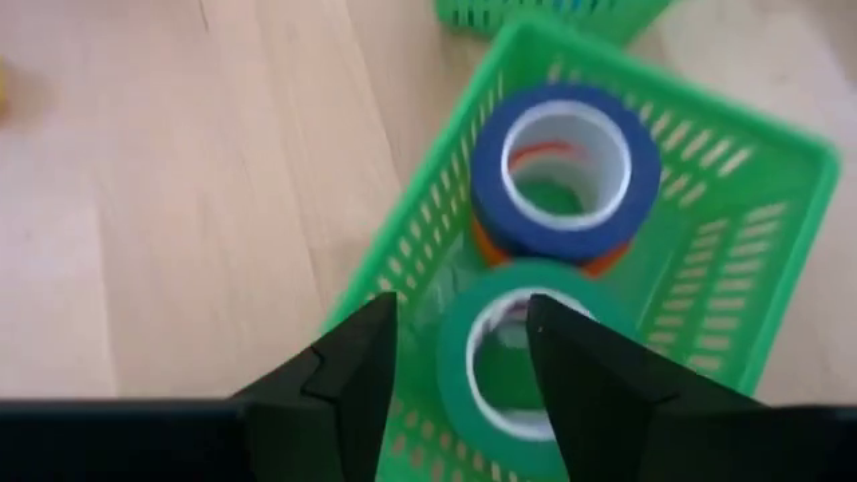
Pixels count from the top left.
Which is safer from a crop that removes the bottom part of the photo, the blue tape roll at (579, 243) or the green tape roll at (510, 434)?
The blue tape roll.

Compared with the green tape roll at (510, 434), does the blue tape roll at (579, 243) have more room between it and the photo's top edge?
No.

